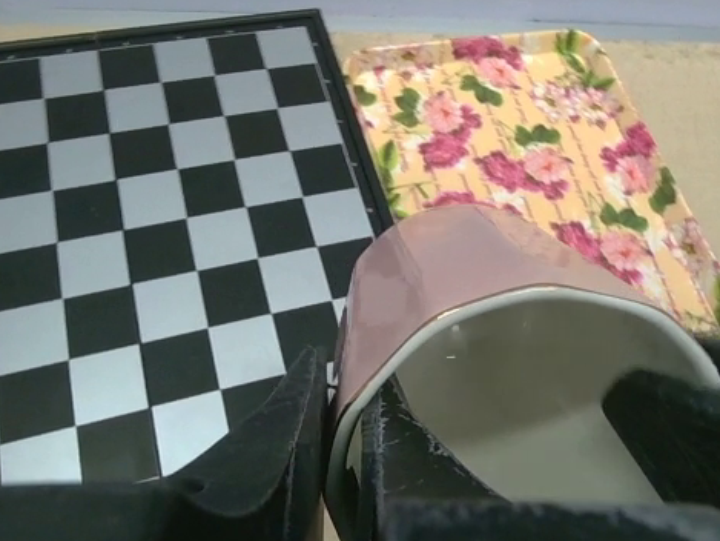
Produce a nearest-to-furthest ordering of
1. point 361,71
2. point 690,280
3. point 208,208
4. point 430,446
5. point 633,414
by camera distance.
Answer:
point 430,446
point 633,414
point 208,208
point 690,280
point 361,71

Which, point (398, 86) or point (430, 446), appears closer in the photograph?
point (430, 446)

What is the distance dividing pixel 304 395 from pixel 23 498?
0.08 m

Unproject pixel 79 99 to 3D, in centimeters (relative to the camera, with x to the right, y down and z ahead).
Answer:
(-18.0, -11.0, 38.8)

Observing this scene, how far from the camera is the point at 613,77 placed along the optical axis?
1.496 ft

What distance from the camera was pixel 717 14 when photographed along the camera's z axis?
1.735 feet

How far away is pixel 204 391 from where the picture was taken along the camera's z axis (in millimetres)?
318

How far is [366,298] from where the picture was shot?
0.15 metres

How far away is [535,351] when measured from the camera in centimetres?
16.1

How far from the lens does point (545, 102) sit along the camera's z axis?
1.485 ft

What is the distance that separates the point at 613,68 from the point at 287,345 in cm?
35.5

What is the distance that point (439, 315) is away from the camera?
108mm

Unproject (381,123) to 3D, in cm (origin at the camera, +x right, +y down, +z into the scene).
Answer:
(1.6, -10.5, 42.9)

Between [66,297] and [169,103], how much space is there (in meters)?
0.14

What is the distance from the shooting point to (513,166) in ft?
1.38

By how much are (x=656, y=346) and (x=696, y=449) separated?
21mm

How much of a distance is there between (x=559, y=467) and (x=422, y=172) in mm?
287

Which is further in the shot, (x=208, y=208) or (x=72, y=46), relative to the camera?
(x=72, y=46)

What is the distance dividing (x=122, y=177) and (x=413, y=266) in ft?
0.92

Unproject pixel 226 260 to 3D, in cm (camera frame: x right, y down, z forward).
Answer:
(-7.7, -0.6, 35.1)

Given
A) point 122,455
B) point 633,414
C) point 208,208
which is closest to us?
point 633,414

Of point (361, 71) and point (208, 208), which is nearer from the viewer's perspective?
point (208, 208)

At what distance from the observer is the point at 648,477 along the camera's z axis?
0.13 m
